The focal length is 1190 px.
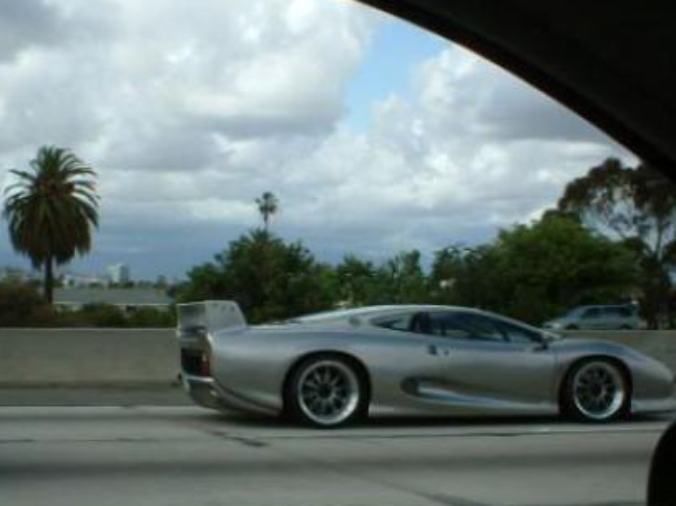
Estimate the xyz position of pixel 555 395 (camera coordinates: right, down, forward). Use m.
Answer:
(1.93, 1.27, 10.61)

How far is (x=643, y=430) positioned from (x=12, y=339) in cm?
547

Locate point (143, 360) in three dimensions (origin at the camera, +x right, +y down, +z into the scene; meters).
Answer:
(-2.19, 1.22, 13.29)

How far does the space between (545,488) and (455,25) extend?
4.26m

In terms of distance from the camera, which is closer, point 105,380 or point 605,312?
point 605,312

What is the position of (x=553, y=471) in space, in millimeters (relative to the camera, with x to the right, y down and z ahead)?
(1428, 1452, 7892)

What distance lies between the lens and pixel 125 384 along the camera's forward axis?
13606 mm

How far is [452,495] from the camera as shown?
266 inches

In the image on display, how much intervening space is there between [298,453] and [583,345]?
3.10 metres

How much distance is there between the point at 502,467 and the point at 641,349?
237cm

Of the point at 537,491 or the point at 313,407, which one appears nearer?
the point at 537,491

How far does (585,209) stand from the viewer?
13.3 ft

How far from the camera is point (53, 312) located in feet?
14.4

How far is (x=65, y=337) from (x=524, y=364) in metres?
4.92

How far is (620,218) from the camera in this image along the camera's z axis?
4.12 m

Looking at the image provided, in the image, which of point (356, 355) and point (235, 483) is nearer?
point (235, 483)

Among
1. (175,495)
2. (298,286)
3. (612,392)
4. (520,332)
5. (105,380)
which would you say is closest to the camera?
(298,286)

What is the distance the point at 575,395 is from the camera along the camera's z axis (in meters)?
10.8

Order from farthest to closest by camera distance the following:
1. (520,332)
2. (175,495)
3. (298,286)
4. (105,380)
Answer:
(105,380)
(520,332)
(175,495)
(298,286)

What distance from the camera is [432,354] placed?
9.93m

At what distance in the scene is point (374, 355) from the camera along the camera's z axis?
1010 cm

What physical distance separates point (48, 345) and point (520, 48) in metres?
9.72

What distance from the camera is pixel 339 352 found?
33.3 ft
